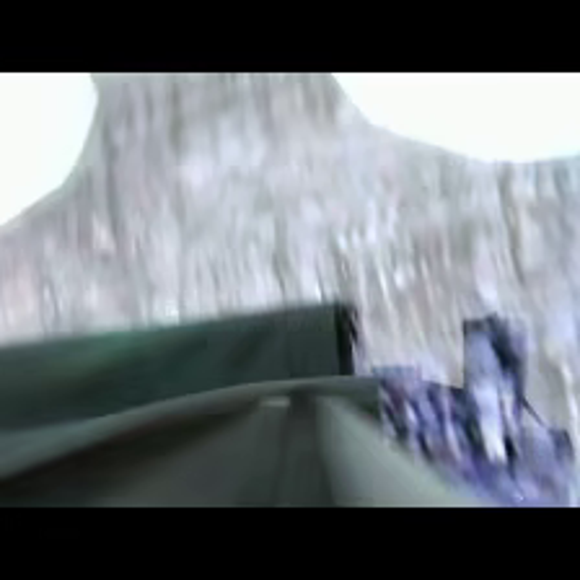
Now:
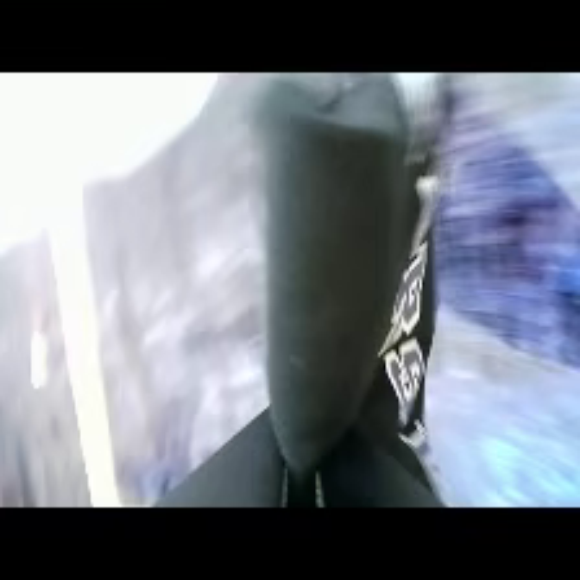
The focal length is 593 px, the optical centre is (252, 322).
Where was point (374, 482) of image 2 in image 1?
on the gripper
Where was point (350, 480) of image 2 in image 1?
on the gripper
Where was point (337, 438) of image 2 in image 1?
on the gripper
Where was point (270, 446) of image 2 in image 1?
on the gripper
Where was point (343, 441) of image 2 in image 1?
on the gripper
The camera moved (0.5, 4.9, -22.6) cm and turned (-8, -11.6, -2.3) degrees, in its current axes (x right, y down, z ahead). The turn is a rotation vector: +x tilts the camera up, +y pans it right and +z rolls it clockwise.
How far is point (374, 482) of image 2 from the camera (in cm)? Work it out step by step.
Match in image 1: it moves with the camera, so can't triangulate
Estimated depth ≈ 11.2 cm
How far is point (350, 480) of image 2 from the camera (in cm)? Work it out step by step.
Match in image 1: it moves with the camera, so can't triangulate
Estimated depth ≈ 11.3 cm
